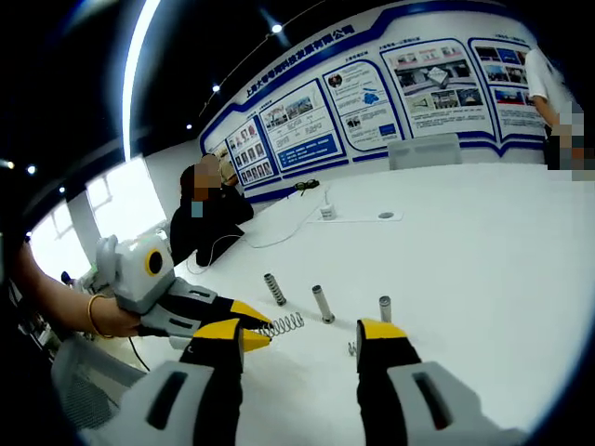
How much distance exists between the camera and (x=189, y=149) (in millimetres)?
4209

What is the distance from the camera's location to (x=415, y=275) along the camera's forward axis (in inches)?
9.79

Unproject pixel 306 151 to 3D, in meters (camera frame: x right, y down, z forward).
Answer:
(0.075, -1.091, 2.587)

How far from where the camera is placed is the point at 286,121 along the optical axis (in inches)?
98.10

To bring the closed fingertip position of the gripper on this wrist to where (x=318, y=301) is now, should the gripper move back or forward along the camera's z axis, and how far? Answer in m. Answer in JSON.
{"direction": "forward", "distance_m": 0.096}

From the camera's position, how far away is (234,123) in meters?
3.130

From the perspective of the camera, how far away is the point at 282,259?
0.446 meters

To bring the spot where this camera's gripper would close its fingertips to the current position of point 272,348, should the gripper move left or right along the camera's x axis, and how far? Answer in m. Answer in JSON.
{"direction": "left", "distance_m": 0.041}

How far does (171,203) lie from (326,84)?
4.193m

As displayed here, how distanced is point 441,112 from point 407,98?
374mm

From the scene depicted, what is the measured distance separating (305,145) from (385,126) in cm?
115.2

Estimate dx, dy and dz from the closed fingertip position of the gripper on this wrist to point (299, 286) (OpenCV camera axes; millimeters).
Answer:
(-6, 37, 204)

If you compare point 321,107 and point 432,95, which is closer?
point 432,95

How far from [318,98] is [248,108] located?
1.384m

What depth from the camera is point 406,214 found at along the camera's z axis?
1.419 ft

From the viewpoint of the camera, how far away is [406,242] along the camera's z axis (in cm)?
33.2

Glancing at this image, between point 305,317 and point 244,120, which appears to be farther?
point 244,120

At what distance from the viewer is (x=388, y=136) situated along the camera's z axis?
180.4cm

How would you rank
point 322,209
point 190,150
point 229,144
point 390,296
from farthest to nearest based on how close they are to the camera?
point 190,150, point 229,144, point 322,209, point 390,296

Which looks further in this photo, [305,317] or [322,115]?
[322,115]

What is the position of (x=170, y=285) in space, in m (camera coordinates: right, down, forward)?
(-0.150, 0.064, 0.182)

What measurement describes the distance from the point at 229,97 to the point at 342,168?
2575 mm

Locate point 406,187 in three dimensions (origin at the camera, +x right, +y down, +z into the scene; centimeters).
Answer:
(38.1, -15.3, 61.9)

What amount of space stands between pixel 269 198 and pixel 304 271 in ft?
11.047

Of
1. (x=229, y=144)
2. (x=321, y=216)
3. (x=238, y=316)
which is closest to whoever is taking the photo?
(x=238, y=316)

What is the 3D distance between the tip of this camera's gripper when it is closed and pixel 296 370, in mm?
111

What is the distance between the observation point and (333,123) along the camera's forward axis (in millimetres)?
2118
